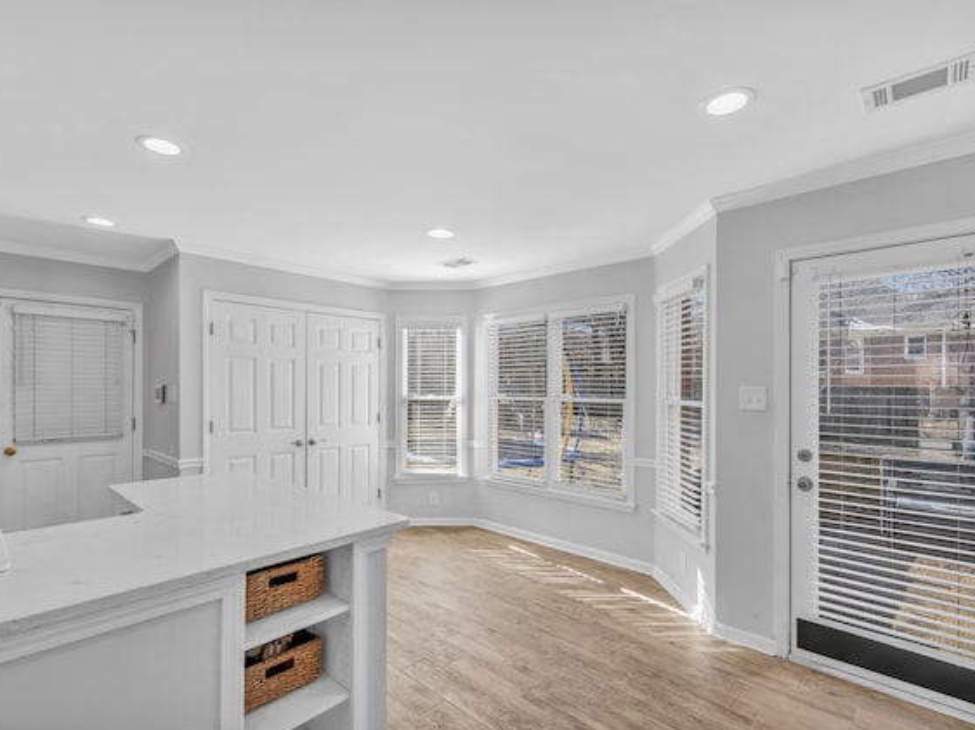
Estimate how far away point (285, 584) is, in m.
1.695
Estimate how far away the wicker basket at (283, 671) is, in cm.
170.1
